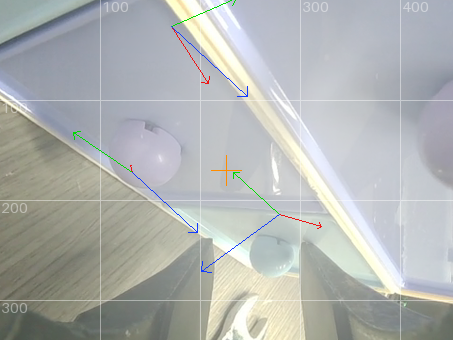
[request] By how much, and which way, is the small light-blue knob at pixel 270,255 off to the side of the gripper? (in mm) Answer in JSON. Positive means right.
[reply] {"right_mm": 6}
